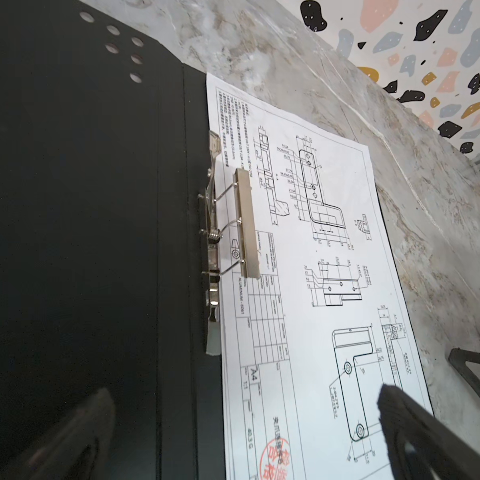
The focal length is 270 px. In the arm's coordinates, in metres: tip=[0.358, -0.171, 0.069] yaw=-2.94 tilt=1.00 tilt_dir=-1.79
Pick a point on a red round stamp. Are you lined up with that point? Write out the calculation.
Red round stamp: pixel (277, 455)
Going straight down, the gripper lands at: (187, 399)
Gap right in the image ≈ 0.058 m
Gap up in the image ≈ -0.030 m
Image right, in the arm's axes = (cos(yaw), sin(yaw)) = (cos(-2.94), sin(-2.94)) = (-0.980, -0.200)
Image up, in the arm's axes = (-sin(yaw), cos(yaw)) = (0.200, -0.980)
Move = gap right × image right + gap up × image up = 0.058 × (-0.980, -0.200) + (-0.030) × (0.200, -0.980) = (-0.063, 0.018) m
New position = tip + move = (0.358, -0.171) + (-0.063, 0.018) = (0.295, -0.153) m
Distance to move = √((-0.063)² + 0.018²) = 0.066 m
Lined up (within 0.02 m)? 0.066 ≥ 0.02, so no
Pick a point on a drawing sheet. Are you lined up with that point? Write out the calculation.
Drawing sheet: pixel (319, 339)
Going straight down, the gripper lands at: (187, 399)
Gap right in the image ≈ 0.102 m
Gap up in the image ≈ 0.032 m
Image right, in the arm's axes = (cos(yaw), sin(yaw)) = (cos(-2.94), sin(-2.94)) = (-0.980, -0.200)
Image up, in the arm's axes = (-sin(yaw), cos(yaw)) = (0.200, -0.980)
Move = gap right × image right + gap up × image up = 0.102 × (-0.980, -0.200) + 0.032 × (0.200, -0.980) = (-0.094, -0.052) m
New position = tip + move = (0.358, -0.171) + (-0.094, -0.052) = (0.264, -0.223) m
Distance to move = √((-0.094)² + (-0.052)²) = 0.107 m
Lined up (within 0.02 m)? 0.107 ≥ 0.02, so no
